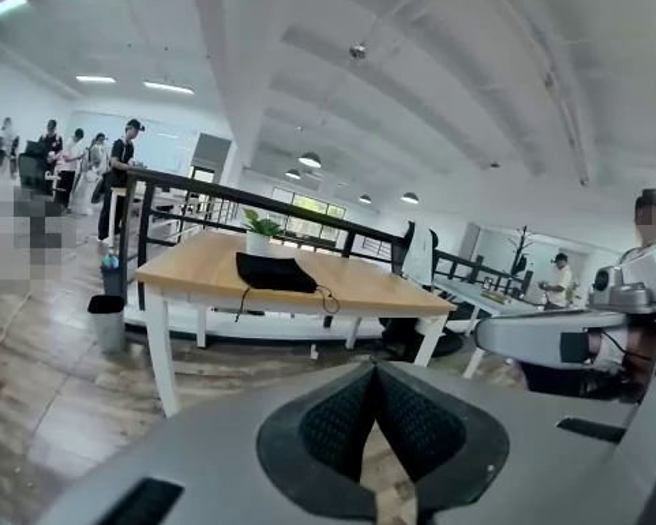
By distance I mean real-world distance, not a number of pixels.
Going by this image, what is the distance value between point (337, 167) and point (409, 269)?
610.8 centimetres

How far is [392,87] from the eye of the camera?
2.908 metres

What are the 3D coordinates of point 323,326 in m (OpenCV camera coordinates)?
(-0.046, 0.566, 1.800)

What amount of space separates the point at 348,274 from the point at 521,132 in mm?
4341

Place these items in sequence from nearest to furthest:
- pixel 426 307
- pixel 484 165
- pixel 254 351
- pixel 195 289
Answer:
pixel 195 289
pixel 426 307
pixel 254 351
pixel 484 165

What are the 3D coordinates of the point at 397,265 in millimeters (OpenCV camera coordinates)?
(511, 20, 1463)

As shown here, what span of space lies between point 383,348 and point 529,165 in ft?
16.688

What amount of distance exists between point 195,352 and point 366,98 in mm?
4658

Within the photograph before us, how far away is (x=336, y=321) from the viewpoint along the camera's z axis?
1.918 m

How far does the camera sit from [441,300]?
3.047 ft

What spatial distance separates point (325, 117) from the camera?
14.423ft

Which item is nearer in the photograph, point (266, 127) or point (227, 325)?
point (227, 325)

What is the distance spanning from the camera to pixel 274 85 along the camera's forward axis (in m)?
3.603

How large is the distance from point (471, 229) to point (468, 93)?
3.968m

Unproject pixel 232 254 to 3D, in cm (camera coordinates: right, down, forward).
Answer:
(-39.0, -3.3, 83.6)

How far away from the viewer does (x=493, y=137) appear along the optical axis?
2.906m

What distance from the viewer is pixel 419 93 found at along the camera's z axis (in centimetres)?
278.2

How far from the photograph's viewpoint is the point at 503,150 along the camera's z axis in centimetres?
309.3

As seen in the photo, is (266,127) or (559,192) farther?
(266,127)

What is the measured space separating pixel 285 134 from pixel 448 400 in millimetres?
6625

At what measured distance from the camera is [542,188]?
3098 millimetres

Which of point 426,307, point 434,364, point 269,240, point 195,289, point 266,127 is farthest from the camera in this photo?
point 266,127

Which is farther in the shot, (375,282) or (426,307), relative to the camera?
(375,282)
